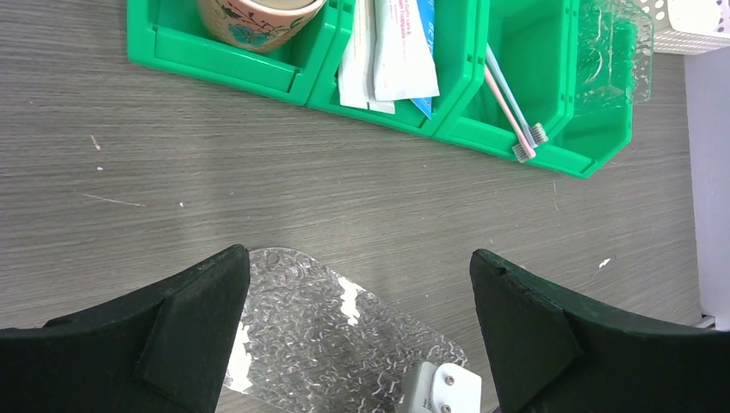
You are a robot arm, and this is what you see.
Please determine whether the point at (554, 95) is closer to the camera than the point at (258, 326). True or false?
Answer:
False.
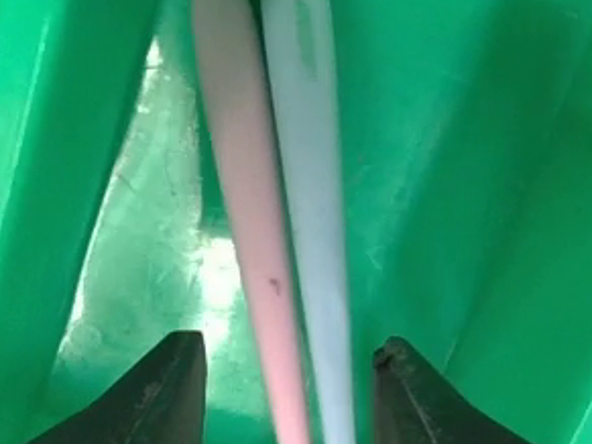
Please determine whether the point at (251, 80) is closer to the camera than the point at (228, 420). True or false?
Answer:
True.
